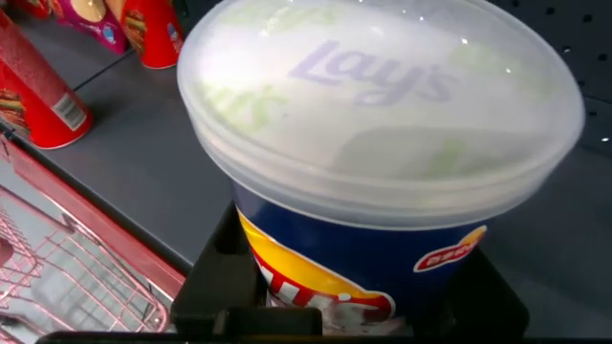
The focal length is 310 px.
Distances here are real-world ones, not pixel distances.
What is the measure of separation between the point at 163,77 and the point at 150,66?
27 millimetres

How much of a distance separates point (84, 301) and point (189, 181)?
120.3 centimetres

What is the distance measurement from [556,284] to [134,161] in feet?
1.273

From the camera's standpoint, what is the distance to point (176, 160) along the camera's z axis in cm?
32.3

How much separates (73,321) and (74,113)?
1154 millimetres

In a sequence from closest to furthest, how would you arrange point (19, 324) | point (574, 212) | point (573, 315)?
point (573, 315) → point (574, 212) → point (19, 324)

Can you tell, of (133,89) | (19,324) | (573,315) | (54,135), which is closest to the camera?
(573,315)

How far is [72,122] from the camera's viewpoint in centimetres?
33.2

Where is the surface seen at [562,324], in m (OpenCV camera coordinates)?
(0.179, 0.105, 0.222)

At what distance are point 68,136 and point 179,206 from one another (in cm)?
16.2

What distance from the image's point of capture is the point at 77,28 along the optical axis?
1.534 ft

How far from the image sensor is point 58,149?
1.109 ft

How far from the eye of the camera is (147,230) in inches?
10.88

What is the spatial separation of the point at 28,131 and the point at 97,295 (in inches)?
43.65

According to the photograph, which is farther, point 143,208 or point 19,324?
point 19,324

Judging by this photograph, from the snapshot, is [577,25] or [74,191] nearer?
[577,25]

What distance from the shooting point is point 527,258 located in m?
0.249

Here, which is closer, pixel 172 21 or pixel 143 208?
pixel 143 208

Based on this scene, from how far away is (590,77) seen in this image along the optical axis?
0.888ft

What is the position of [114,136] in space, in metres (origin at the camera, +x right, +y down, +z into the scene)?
(-0.213, -0.042, 0.347)

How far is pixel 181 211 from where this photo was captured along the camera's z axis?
287 mm

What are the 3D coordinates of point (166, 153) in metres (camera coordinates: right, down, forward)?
(-0.146, -0.022, 0.329)

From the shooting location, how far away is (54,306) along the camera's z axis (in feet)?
3.799
